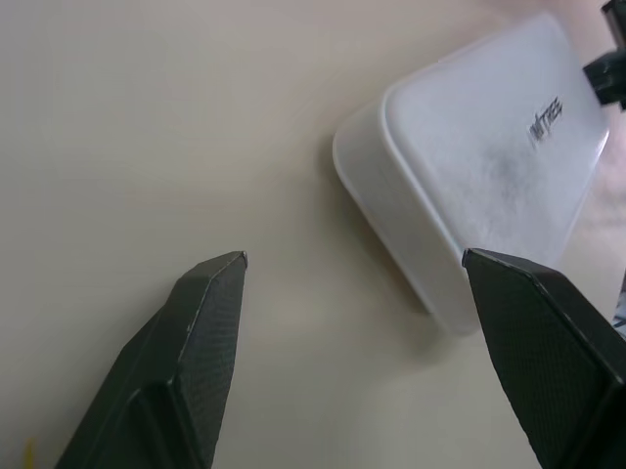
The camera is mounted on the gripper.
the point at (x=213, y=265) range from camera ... 86 millimeters
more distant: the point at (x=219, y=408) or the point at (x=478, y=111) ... The point at (x=478, y=111)
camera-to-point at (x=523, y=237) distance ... 132 millimeters
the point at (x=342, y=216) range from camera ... 134 millimeters
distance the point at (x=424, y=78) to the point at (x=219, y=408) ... 108 millimeters
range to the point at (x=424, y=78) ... 119 millimeters
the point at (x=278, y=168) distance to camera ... 124 millimeters
